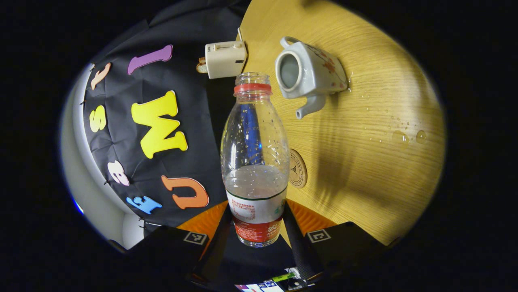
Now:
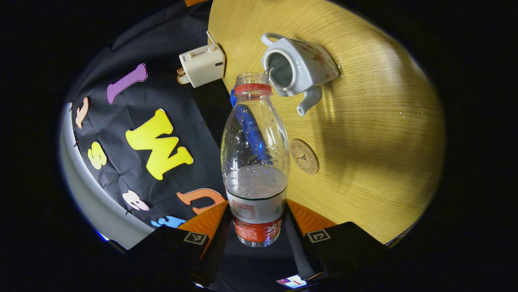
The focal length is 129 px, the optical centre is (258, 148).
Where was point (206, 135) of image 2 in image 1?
[207, 126]
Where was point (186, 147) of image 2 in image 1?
[184, 133]
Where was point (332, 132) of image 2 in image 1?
[328, 147]
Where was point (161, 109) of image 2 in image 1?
[172, 91]
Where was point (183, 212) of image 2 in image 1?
[161, 197]
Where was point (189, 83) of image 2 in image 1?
[206, 73]
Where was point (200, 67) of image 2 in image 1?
[220, 61]
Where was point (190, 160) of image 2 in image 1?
[184, 147]
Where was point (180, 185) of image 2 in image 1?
[167, 168]
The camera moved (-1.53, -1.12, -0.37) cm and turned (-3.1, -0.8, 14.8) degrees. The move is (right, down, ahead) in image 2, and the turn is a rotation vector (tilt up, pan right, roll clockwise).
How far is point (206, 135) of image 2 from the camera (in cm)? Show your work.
Same point in image 1: (207, 126)
Lens distortion: small
Without the rotation = (207, 126) rotated by (3.1, 0.8, -14.8) degrees = (204, 133)
Shift in x = 204 − 206 = -2 px, too small to triangulate
Depth ≈ 58.1 cm
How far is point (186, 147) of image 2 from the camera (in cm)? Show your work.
Same point in image 1: (184, 133)
Lens distortion: too large to triangulate
Depth ≈ 55.6 cm
